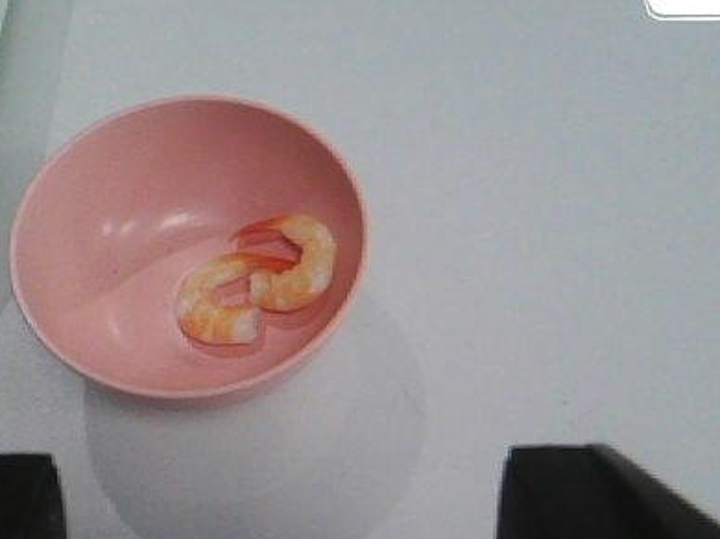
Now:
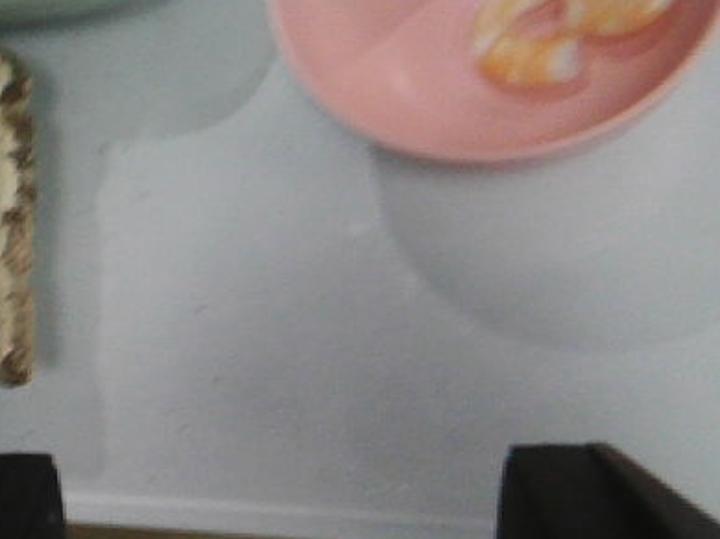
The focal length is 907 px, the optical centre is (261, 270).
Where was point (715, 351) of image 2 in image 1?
out of view
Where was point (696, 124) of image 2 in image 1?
[348, 386]
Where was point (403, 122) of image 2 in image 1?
[113, 363]
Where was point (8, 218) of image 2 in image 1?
out of view
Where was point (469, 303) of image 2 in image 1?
[157, 529]
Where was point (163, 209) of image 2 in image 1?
out of view
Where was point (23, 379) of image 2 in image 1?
out of view
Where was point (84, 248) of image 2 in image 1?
out of view
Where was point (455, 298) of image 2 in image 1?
[145, 524]
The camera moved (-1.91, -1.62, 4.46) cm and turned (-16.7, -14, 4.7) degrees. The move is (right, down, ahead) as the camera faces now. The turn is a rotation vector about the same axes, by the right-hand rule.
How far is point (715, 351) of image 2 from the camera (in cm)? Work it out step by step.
In image 1: out of view, so can't triangulate
Depth by eye ≈ 27.0 cm
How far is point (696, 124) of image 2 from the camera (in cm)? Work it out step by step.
In image 1: (348, 386)
Lens distortion: small
Corrected for the turn = (348, 386) rotated by (16.7, 14, -4.7) degrees = (583, 100)
Parallax in x = 583 - 696 = -113 px
Pixels from centre = 583 - 261 = 322 px
Depth = (focal length * move right - pixels from centre * move ahead) / parallax = (907 * (-1.91) - 322 * 4.46) / (-113) = (-1732.37 - 1436.12) / (-113) = -3168.49 / (-113) = 28.0 cm
